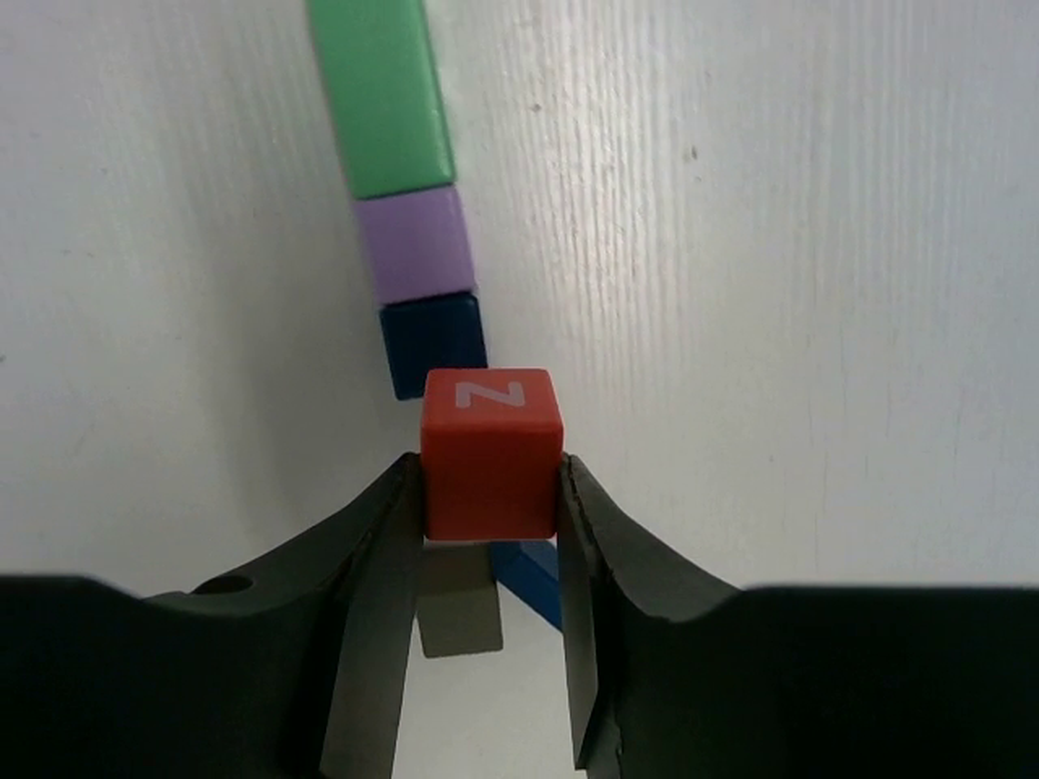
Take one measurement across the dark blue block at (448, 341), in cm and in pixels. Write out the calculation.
Real span ≈ 3.0 cm
Endpoints: (386, 354), (483, 335)
Span in pixels = √((483 − 386)² + (354 − 335)²) = 99 px
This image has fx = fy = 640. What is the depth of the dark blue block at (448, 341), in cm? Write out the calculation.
Depth = focal length × real span / span in pixels = 640 × 3.0 / 99 = 19.4 cm
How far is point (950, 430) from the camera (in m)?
0.247
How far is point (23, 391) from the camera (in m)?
0.218
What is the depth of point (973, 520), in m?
0.261
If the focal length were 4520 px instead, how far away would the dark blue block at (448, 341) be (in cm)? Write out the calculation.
Depth = focal length × real span / span in pixels = 4520 × 3.0 / 99 = 137.0 cm
